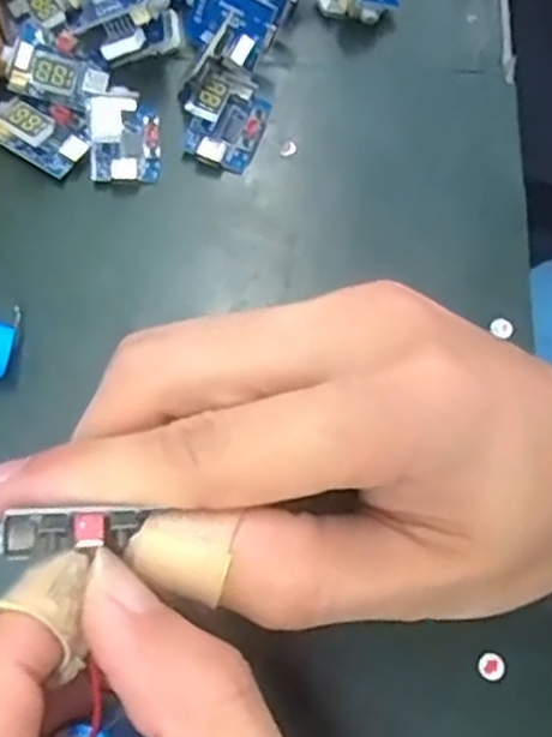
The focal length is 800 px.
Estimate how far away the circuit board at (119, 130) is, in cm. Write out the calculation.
Opposite edges: (119, 88), (119, 184)
True size ≈ 3.0 cm
Apparent size = 184 − 88 = 96 px
Depth = focal length × true size ÷ apparent size = 800 × 3.0 ÷ 96 = 25.0 cm
